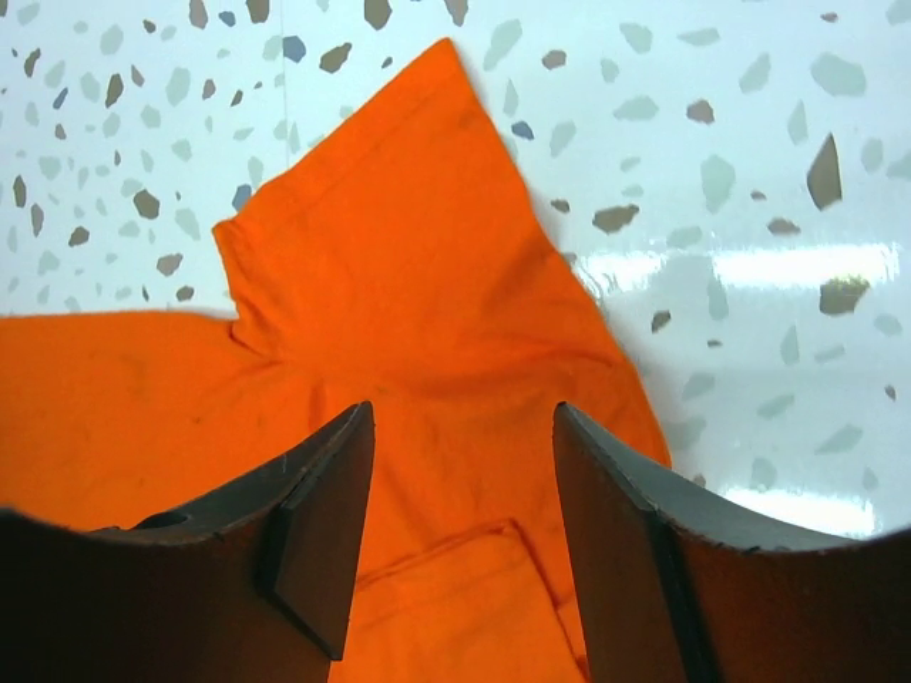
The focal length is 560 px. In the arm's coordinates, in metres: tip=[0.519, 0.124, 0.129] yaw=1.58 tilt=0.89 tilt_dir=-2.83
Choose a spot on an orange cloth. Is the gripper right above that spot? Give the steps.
Orange cloth: at (396, 276)
Where the gripper would land: (549, 380)
Error right in the picture ≈ -0.076 m
Error up in the picture ≈ 0.049 m
Picture right, in the arm's axes = (cos(yaw), sin(yaw)) = (cos(1.58), sin(1.58)) = (-0.009, 1.000)
Picture up, in the arm's axes = (-sin(yaw), cos(yaw)) = (-1.000, -0.009)
Move = error right × picture right + error up × picture up = -0.076 × (-0.009, 1.000) + 0.049 × (-1.000, -0.009) = (-0.048, -0.076) m
New position = tip + move = (0.519, 0.124) + (-0.048, -0.076) = (0.471, 0.048) m
Length of the move = √((-0.048)² + (-0.076)²) = 0.090 m
Lined up (within 0.02 m)? 0.090 ≥ 0.02, so no
